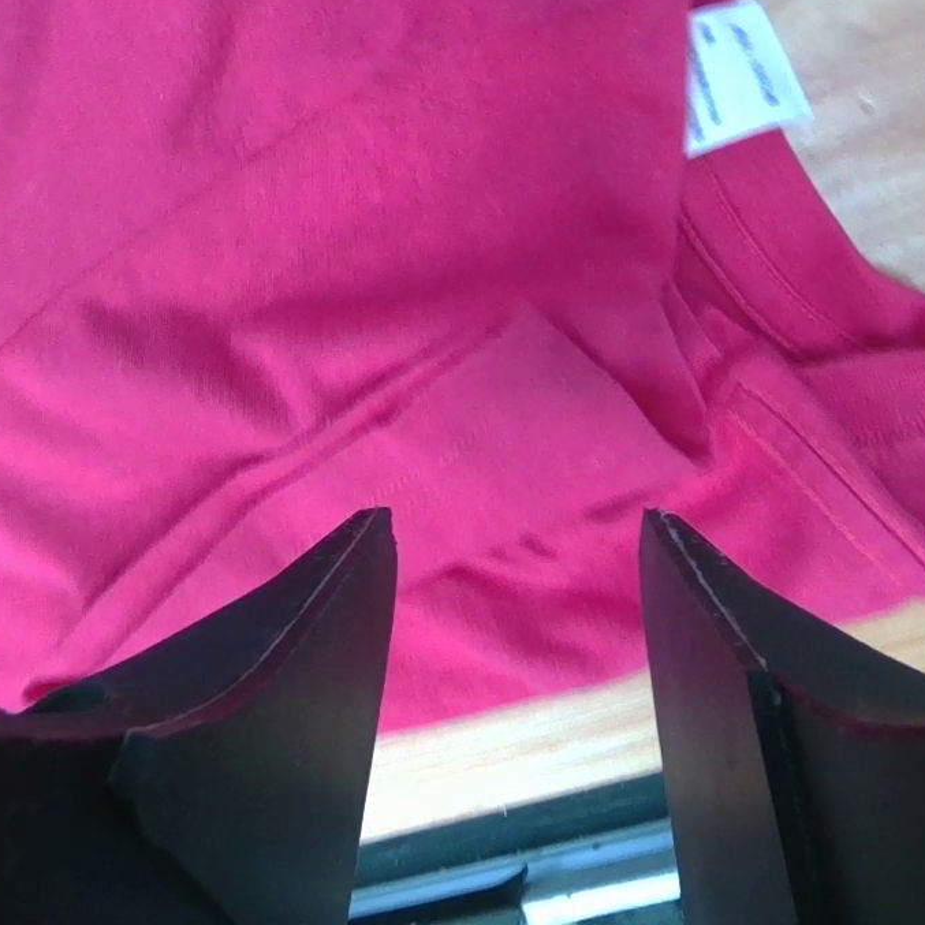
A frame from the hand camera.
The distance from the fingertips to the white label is 0.095 meters.
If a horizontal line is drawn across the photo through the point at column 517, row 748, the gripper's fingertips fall above it.
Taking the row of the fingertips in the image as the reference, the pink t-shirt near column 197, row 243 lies above it.
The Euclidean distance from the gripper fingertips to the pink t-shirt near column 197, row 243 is 0.099 meters.
